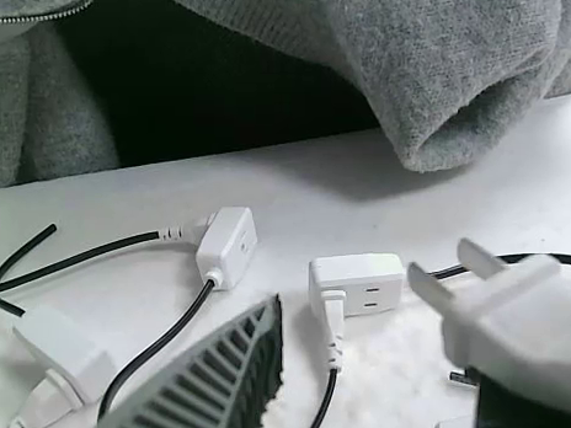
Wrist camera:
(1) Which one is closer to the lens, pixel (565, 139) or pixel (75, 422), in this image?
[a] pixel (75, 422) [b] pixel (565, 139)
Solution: a
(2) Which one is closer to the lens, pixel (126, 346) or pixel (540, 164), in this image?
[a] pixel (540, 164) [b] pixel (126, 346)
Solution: b
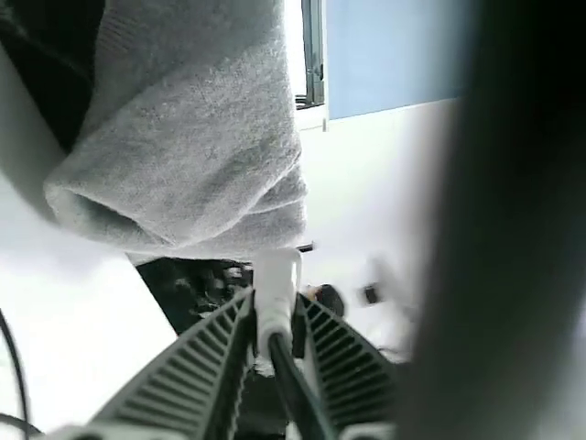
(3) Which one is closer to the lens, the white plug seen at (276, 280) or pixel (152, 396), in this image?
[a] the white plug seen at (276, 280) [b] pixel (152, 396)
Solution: b
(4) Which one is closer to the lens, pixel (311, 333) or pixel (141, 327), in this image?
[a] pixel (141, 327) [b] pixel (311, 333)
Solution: b
